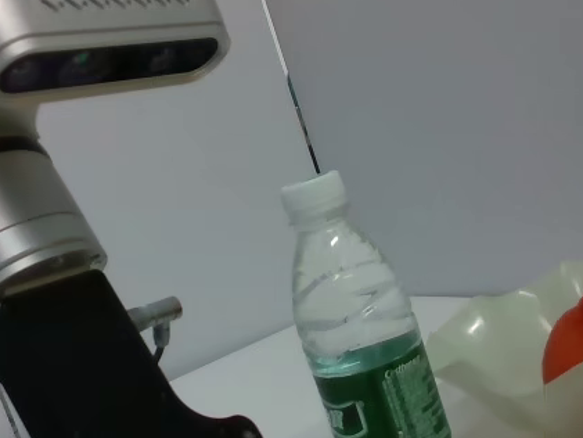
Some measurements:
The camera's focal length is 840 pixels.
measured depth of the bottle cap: 415mm
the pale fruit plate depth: 543mm
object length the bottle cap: 32mm
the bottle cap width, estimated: 18mm
